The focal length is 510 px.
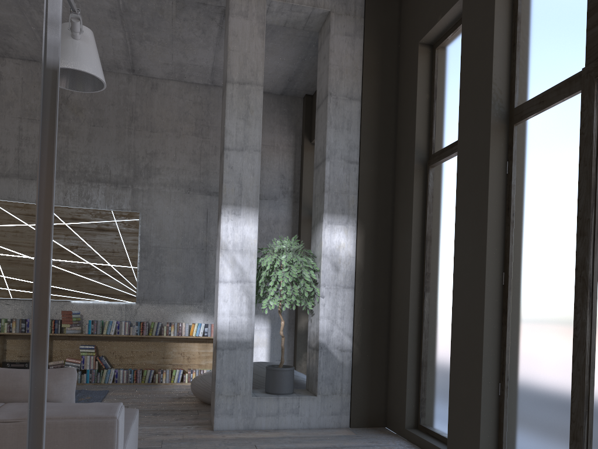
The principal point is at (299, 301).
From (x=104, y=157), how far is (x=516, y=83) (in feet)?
21.7

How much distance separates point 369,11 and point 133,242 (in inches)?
198

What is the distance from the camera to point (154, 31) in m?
7.14

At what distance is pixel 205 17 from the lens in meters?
6.74

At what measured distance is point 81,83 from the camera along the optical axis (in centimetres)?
395

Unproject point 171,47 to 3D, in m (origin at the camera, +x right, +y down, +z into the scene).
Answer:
(-1.88, -3.76, 7.57)

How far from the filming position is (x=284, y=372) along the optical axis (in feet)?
19.1

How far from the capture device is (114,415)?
269 cm

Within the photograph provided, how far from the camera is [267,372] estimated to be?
5.88 metres

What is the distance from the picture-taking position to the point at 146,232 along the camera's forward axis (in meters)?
8.62

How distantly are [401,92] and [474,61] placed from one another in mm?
1529

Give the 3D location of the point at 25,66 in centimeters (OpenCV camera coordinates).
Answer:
(-435, -375, 817)

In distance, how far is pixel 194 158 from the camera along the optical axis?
880 cm

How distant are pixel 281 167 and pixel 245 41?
361 centimetres

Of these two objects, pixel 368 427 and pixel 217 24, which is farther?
pixel 217 24

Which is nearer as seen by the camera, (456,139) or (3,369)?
(3,369)

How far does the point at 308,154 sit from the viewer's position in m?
9.10

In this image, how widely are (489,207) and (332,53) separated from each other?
2872 mm

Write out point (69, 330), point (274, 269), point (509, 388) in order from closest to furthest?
point (509, 388), point (274, 269), point (69, 330)

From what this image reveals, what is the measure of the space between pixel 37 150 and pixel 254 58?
4533 mm

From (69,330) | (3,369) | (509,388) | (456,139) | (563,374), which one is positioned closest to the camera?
(3,369)

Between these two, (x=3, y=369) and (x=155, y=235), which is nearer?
(x=3, y=369)

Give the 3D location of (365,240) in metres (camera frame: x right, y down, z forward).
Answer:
(0.77, -0.71, 5.93)
